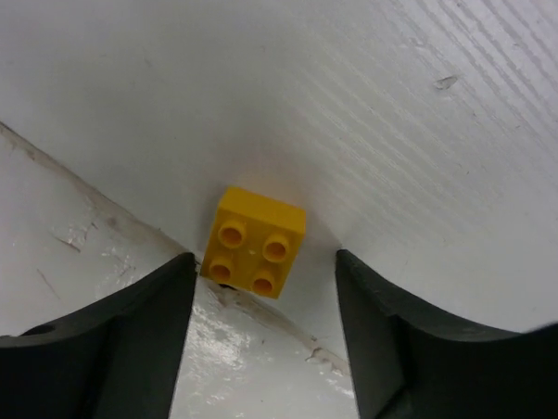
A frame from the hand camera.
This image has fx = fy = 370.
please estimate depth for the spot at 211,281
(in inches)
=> 6.3
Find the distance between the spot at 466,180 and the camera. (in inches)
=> 5.2
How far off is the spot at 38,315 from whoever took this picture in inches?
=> 6.9
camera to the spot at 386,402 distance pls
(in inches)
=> 3.2
